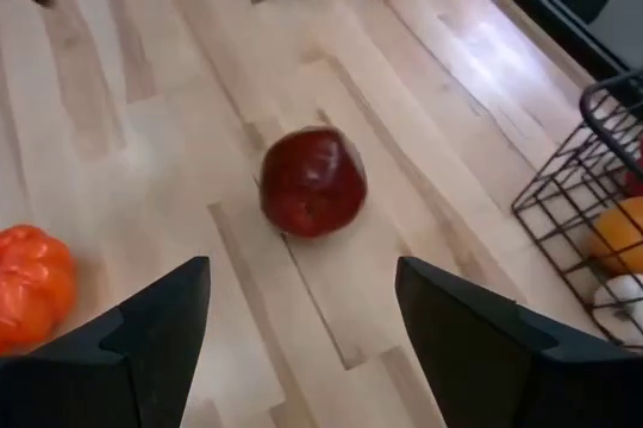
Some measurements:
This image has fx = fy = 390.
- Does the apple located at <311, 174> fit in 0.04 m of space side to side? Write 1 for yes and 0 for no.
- 0
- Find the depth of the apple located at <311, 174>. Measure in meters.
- Its depth is about 0.247 m.
